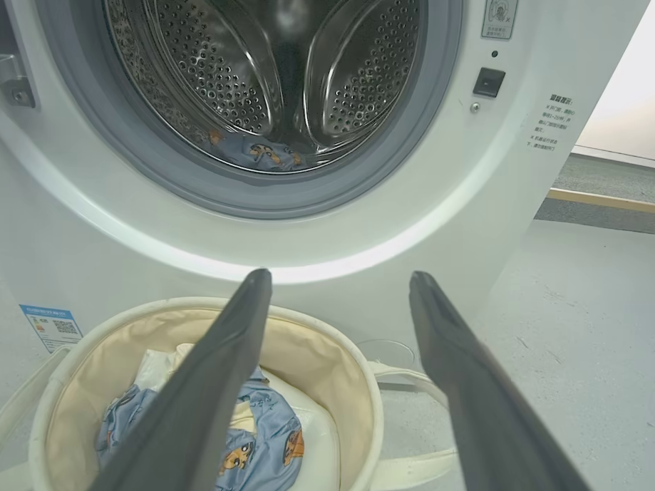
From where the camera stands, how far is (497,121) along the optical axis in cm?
31.6

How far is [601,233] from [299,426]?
4.204 ft

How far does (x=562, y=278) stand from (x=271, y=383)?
86.5cm

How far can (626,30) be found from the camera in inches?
9.97

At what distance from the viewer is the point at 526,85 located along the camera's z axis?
11.48 inches

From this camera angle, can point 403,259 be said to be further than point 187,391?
Yes

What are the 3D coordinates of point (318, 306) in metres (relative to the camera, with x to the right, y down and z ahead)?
(-0.012, 0.080, 0.455)

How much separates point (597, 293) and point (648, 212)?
0.55 m

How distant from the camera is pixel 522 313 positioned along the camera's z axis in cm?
79.5

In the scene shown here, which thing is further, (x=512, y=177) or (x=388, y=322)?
(x=388, y=322)

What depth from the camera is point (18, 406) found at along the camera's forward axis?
0.37 m

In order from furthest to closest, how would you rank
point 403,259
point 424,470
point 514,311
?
point 514,311 > point 403,259 > point 424,470

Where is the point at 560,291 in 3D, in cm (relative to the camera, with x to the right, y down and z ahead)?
(61.1, 12.4, 87.9)

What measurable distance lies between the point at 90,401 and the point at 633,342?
1036 mm

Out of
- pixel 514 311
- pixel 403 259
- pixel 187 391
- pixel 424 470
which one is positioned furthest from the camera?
pixel 514 311

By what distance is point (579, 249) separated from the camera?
1058 mm

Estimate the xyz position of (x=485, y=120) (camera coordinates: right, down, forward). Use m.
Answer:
(0.147, -0.117, 0.318)

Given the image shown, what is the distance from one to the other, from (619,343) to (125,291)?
987 millimetres

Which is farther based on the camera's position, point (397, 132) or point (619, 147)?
point (619, 147)

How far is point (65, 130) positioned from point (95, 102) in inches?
1.66

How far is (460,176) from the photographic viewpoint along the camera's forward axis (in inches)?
13.85

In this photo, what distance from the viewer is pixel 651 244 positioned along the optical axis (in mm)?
1144

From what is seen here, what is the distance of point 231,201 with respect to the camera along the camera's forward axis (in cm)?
38.5
